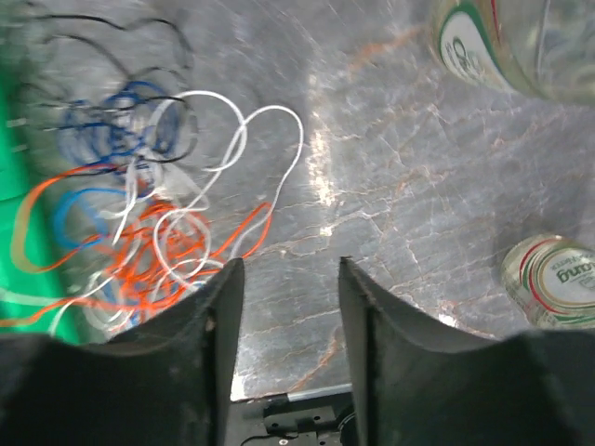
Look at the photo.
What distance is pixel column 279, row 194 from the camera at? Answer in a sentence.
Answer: I'd say 24.6 cm.
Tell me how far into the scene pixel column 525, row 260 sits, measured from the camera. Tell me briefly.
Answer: 25.9 cm.
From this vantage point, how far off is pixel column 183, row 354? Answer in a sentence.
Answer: It's roughly 6.9 cm from the lens.
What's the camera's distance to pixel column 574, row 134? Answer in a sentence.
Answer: Its depth is about 24.1 cm.
